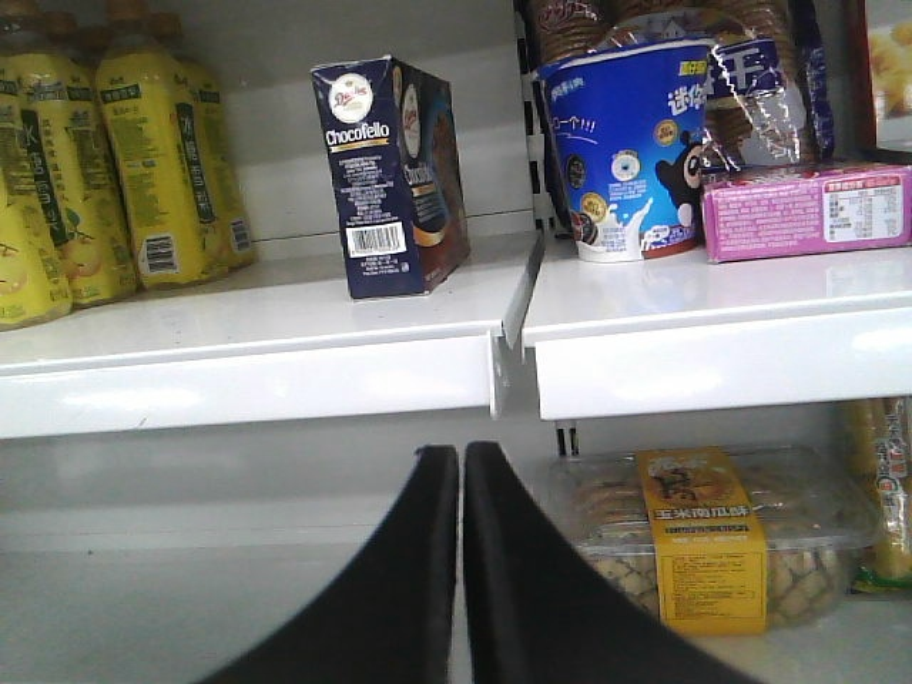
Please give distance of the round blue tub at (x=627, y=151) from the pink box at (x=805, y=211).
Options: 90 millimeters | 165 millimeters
90 millimeters
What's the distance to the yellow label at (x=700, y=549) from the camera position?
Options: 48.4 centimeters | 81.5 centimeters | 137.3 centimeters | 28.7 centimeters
48.4 centimeters
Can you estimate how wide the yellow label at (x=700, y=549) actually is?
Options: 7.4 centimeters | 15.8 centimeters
7.4 centimeters
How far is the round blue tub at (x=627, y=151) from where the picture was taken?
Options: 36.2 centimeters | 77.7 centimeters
36.2 centimeters
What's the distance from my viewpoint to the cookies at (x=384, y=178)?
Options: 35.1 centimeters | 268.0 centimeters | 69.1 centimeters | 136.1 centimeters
35.1 centimeters
